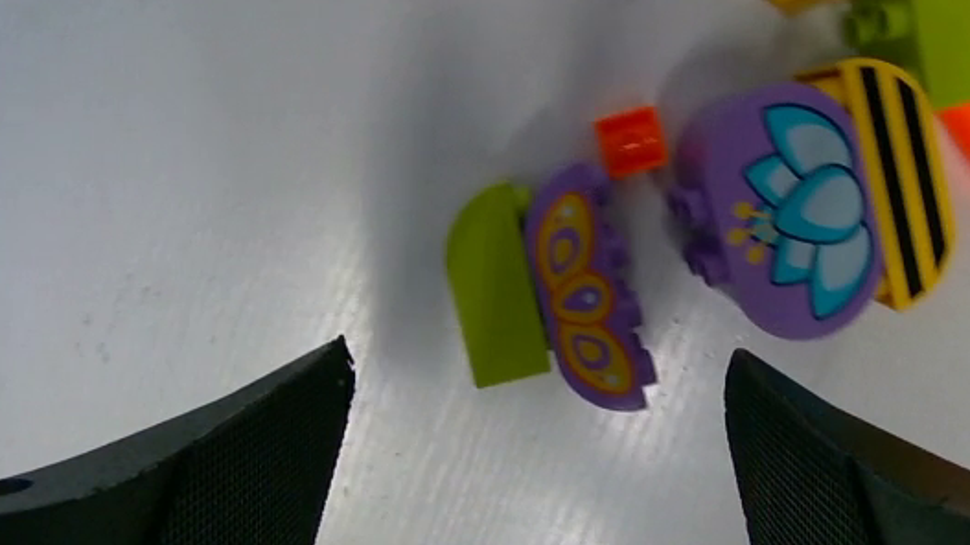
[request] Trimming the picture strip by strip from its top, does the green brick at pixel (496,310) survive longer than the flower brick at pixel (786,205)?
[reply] Yes
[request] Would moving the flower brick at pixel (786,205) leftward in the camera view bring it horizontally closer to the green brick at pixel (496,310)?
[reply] Yes
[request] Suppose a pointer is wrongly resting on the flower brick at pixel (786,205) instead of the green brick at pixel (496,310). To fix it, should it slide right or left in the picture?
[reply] Left
